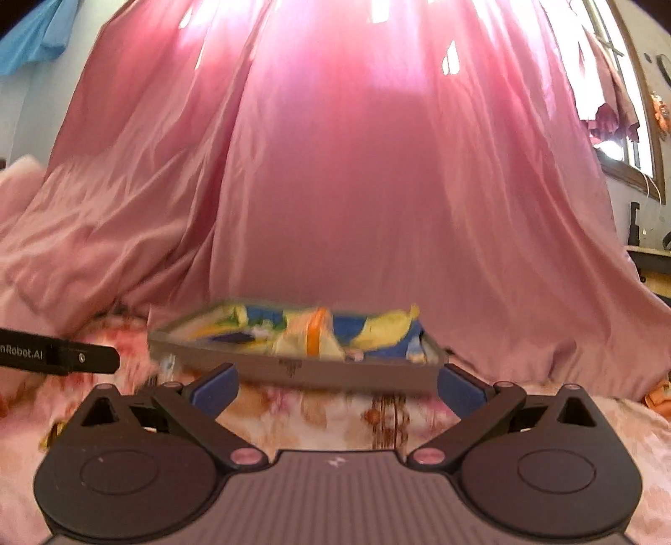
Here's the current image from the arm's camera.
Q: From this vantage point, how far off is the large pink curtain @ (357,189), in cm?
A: about 58.0 centimeters
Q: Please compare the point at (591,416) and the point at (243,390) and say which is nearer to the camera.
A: the point at (591,416)
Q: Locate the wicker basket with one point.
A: I can't spot any wicker basket.
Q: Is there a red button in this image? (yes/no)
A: no
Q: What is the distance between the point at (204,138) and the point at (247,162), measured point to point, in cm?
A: about 18.2 centimeters
